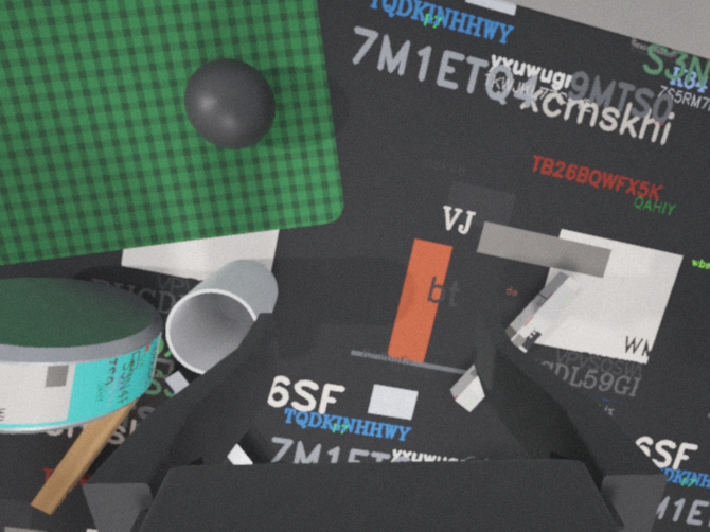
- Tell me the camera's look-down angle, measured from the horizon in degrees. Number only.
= 77
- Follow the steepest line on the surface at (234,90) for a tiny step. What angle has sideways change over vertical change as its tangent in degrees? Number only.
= 69
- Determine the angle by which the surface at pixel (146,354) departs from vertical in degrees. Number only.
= 7
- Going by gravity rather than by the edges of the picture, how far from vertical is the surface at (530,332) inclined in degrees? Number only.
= 90
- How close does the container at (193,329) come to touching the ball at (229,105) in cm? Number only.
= 5.6
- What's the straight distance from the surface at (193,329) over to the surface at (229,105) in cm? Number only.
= 10.1
